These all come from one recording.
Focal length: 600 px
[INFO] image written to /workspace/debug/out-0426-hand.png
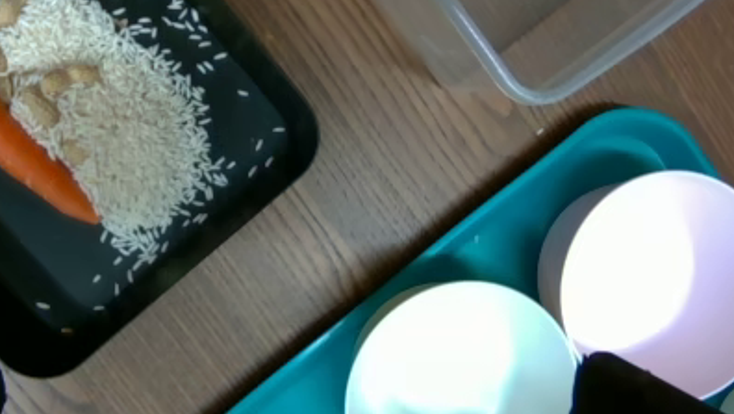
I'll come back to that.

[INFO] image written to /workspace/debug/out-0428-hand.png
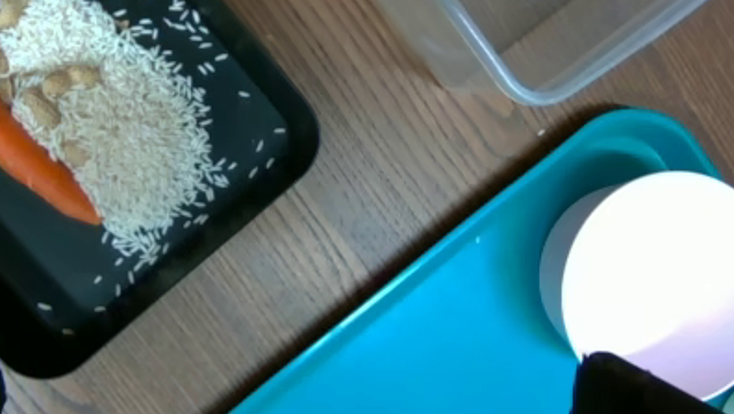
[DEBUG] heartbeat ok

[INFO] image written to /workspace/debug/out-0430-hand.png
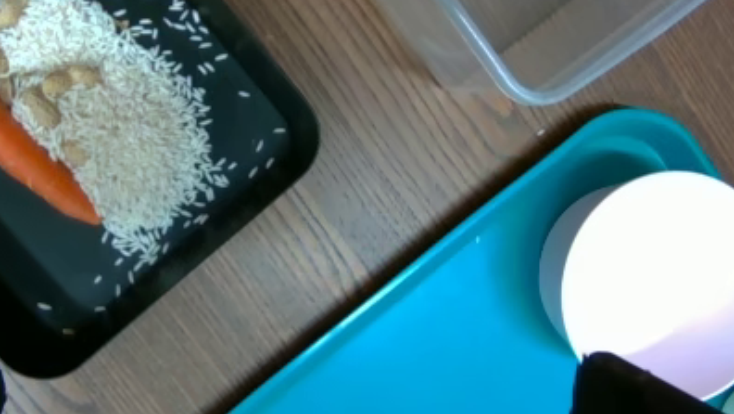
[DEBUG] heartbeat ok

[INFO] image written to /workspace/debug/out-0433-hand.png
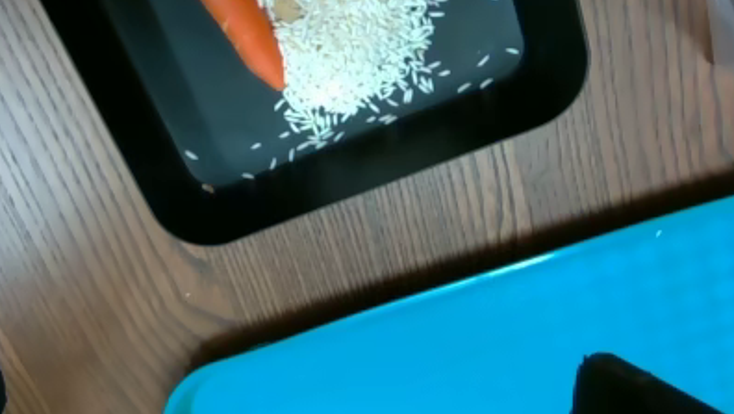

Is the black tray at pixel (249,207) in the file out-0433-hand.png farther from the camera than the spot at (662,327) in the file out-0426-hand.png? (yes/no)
No

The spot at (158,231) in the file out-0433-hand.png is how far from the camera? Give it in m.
About 0.29m

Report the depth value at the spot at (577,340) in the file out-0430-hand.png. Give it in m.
About 0.32m

